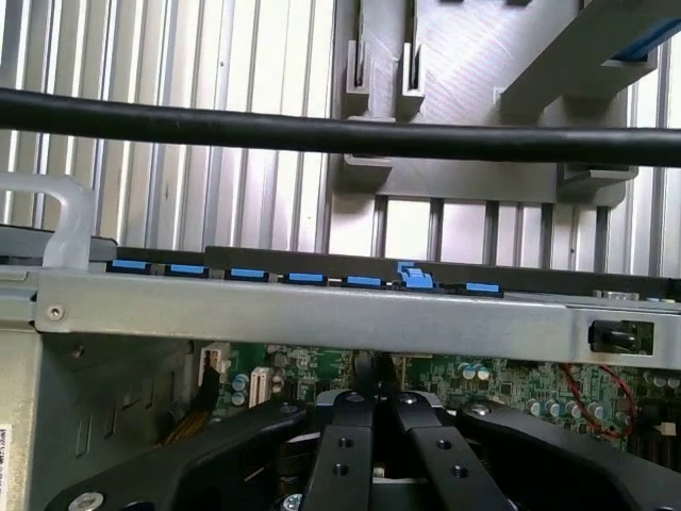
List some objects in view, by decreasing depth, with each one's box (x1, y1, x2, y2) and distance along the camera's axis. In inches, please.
green circuit board: [216, 343, 681, 433]; 10.7 in
red wire: [559, 364, 636, 439]; 10.6 in
white connector: [249, 367, 273, 408]; 10.1 in
white connector: [198, 342, 230, 385]; 9.8 in
blue plastic clip: [397, 262, 434, 289]; 6.0 in
white plastic hook: [0, 172, 95, 271]; 5.8 in
blue plastic clip: [347, 276, 382, 286]; 5.6 in
blue plastic clip: [170, 264, 205, 275]; 5.6 in
blue plastic clip: [230, 268, 265, 279]; 5.6 in
blue plastic clip: [288, 273, 325, 283]; 5.6 in
blue plastic clip: [112, 260, 147, 270]; 5.6 in
silver metal bar: [35, 271, 681, 369]; 4.8 in

